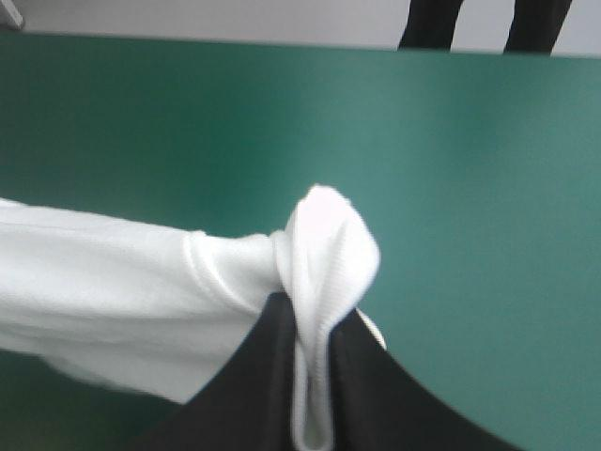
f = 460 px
distance to the point at (338, 39) minus distance to the point at (385, 325):
1.345 m
lens-to-point at (19, 172) distance:
0.624 m
distance to the point at (485, 175) minus distance to the point at (404, 307):
0.074 m
the point at (404, 307) distance from the point at (583, 200):
0.248 m
the point at (132, 409) range from camera:
0.453 m
the point at (583, 200) z distance from camera:
0.538 m
d(the point at (19, 172), the point at (132, 409)):
0.363 m
